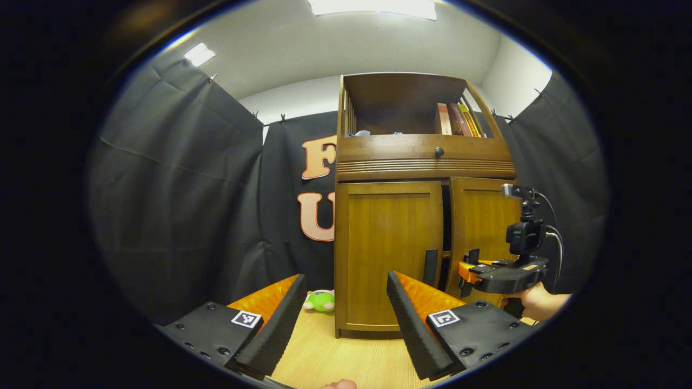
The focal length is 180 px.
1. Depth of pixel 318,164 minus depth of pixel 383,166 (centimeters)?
about 57.1 centimetres
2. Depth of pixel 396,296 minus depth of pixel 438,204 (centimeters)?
about -27.3 centimetres
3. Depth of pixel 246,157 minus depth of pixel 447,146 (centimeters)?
about 47.2 centimetres
